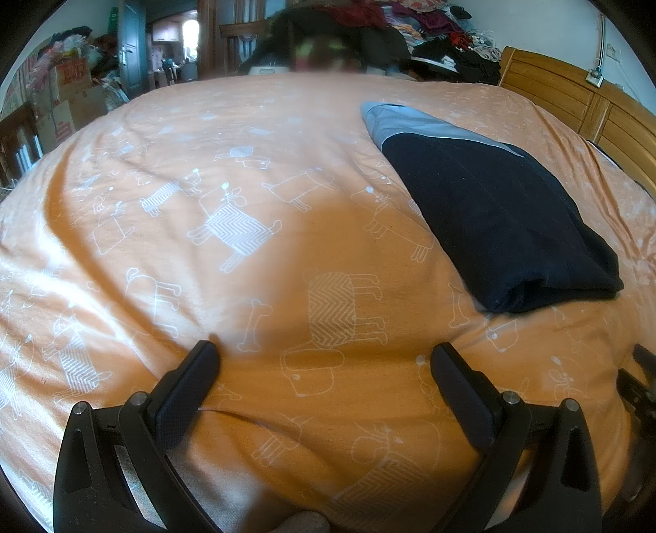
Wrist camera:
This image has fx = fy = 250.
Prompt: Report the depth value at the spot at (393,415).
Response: Approx. 84 mm

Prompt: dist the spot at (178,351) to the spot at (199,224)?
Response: Approx. 84 mm

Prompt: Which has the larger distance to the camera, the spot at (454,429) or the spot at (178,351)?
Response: The spot at (178,351)

